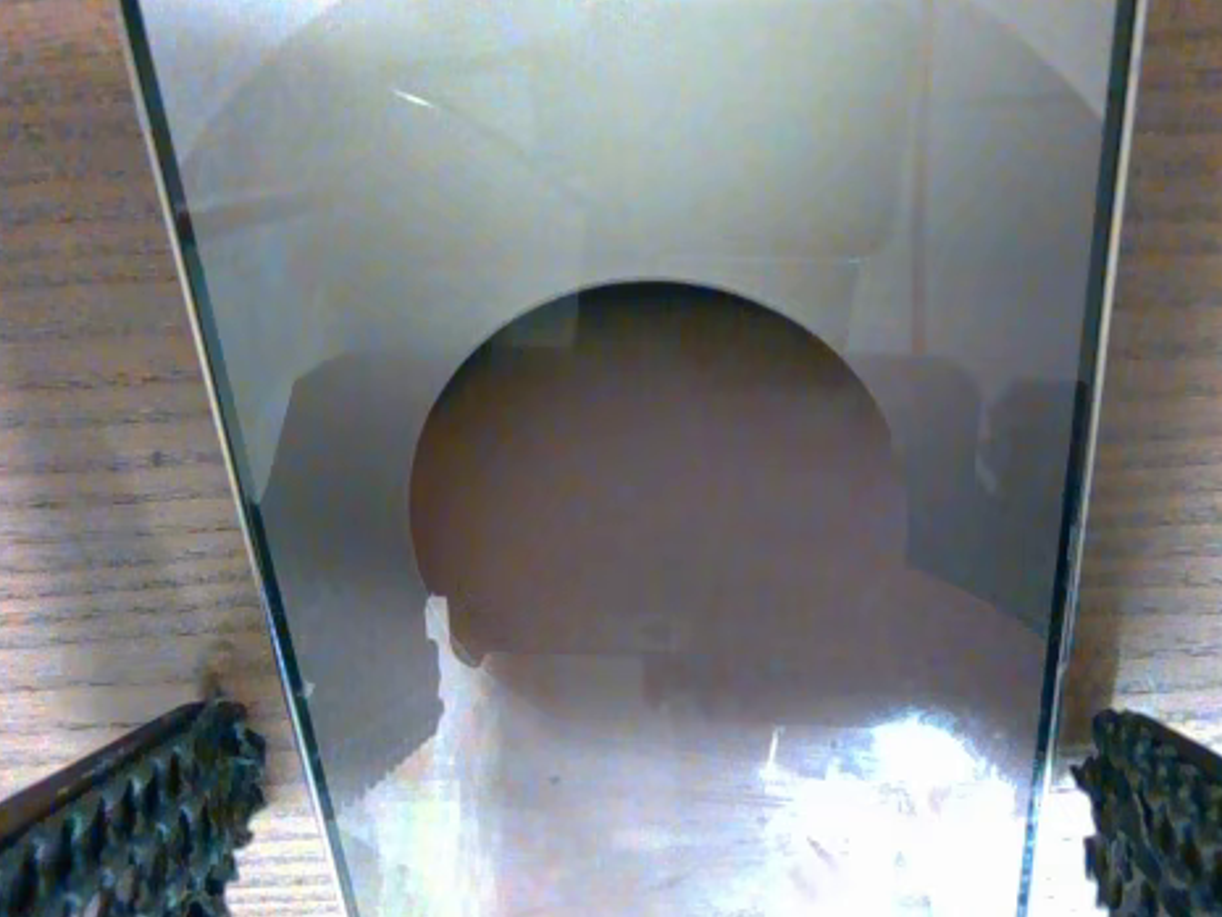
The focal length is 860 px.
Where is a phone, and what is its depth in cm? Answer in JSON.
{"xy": [647, 245], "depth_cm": 7.8}
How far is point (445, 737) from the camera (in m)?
0.097
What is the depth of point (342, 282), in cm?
7.9
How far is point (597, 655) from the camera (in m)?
0.093
